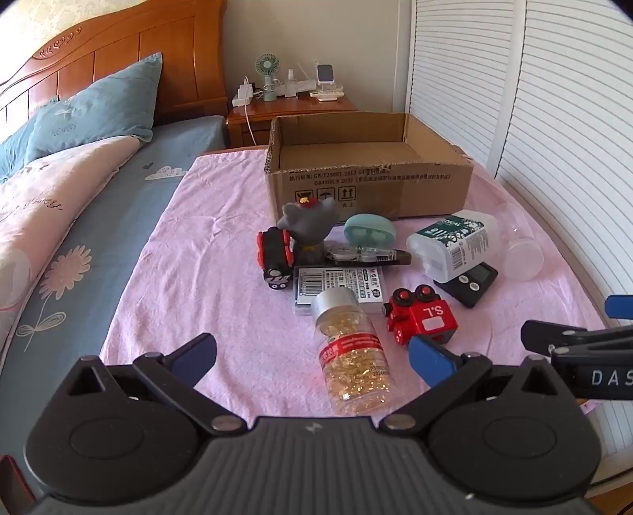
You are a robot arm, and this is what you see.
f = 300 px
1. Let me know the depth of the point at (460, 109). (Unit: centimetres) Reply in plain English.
The distance between the lens and the point at (460, 109) is 80.7 centimetres.
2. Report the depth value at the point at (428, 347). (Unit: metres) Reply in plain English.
The distance from the camera to the point at (428, 347) is 0.116 metres.
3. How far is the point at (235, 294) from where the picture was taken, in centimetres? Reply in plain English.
The distance from the camera to the point at (235, 294) is 28.2 centimetres.
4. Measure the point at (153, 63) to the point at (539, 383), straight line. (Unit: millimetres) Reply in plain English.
Straight-line distance, the point at (153, 63) to the point at (539, 383): 1341 millimetres.
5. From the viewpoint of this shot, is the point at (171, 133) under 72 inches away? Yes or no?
Yes
